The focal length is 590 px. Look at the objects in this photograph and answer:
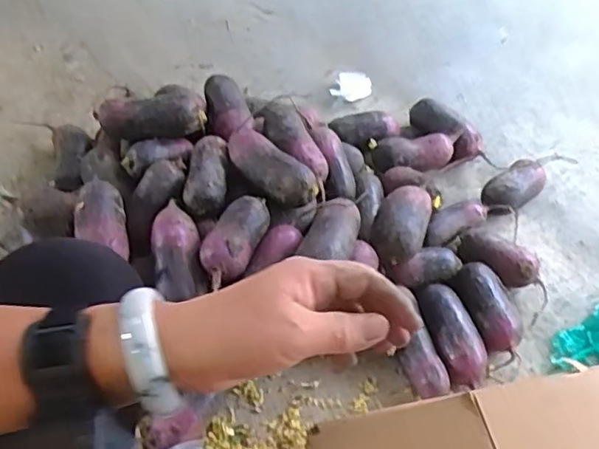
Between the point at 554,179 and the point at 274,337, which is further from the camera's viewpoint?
the point at 554,179

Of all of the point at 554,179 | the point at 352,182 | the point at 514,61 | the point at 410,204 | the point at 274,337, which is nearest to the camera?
the point at 274,337

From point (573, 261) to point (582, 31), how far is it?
538mm

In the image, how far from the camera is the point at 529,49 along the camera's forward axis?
1165 millimetres

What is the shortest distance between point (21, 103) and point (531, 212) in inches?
37.27

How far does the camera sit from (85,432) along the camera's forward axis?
0.293 metres

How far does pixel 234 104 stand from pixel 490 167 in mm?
452

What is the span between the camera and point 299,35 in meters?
1.273

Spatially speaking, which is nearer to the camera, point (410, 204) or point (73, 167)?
point (410, 204)

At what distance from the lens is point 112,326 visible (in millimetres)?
318

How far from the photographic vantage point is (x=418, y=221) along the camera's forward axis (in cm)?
81.4

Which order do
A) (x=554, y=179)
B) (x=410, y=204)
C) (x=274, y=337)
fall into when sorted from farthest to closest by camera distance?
(x=554, y=179) > (x=410, y=204) > (x=274, y=337)

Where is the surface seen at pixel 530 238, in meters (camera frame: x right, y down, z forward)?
(0.371, 0.022, 0.952)

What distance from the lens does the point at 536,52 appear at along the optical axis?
116.1 cm

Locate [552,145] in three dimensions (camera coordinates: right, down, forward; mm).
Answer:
(453, -141, 1060)

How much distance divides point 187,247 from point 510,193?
52.0cm

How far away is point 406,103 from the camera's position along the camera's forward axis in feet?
3.573

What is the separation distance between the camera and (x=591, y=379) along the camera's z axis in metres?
0.371

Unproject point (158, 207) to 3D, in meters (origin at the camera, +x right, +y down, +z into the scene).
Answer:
(-0.187, -0.023, 0.785)

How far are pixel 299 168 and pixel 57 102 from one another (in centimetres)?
58.6

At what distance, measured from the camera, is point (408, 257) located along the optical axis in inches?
32.52

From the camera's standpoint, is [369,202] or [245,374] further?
[369,202]

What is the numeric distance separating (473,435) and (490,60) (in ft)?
3.140
